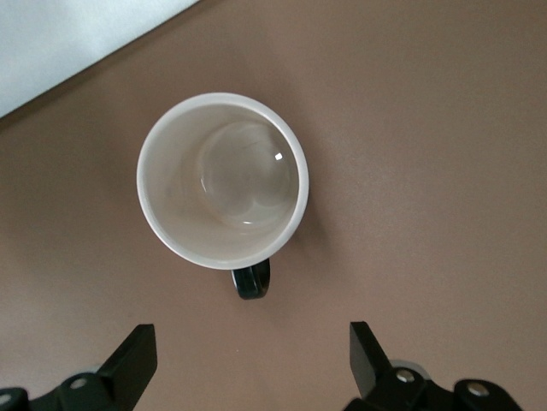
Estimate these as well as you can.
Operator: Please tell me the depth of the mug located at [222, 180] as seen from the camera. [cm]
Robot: 26.5 cm
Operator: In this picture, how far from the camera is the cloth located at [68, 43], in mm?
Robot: 259 mm
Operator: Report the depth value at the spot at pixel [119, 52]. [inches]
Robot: 10.2 in
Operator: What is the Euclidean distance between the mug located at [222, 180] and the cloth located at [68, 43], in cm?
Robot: 16.2 cm
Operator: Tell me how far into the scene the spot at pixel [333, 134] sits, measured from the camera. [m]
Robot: 0.251 m
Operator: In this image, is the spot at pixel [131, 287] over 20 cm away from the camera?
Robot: yep
